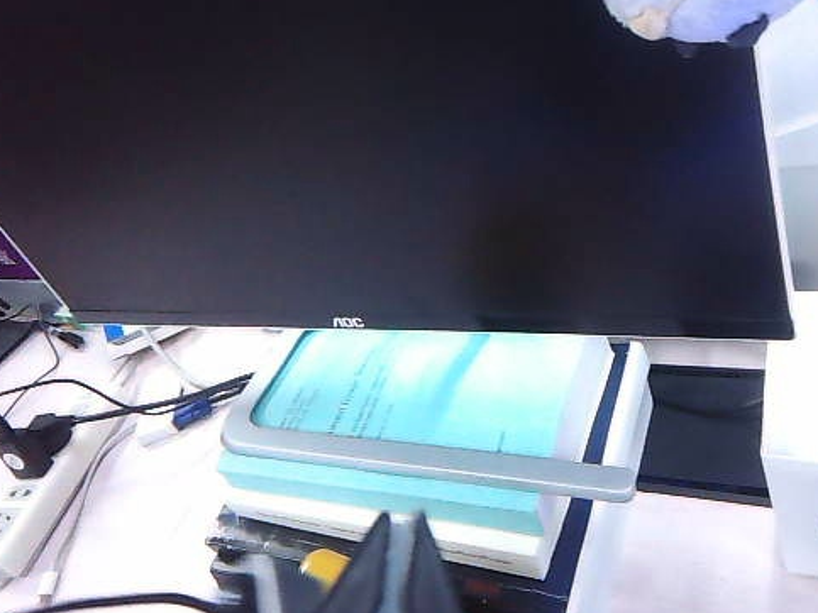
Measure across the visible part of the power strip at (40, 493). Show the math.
Real size ≈ 5.1 cm
Endpoints: (20, 480), (65, 510)
Apparent size = √((65 − 20)² + (510 − 480)²) = 54 px
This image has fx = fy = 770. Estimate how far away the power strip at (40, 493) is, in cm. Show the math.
Depth = focal length × real size ÷ apparent size = 770 × 5.1 ÷ 54 = 72.7 cm
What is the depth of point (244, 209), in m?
0.450
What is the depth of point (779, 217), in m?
0.338
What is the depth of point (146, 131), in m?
0.431
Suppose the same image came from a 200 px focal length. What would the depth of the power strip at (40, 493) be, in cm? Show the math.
Depth = focal length × real size ÷ apparent size = 200 × 5.1 ÷ 54 = 18.9 cm
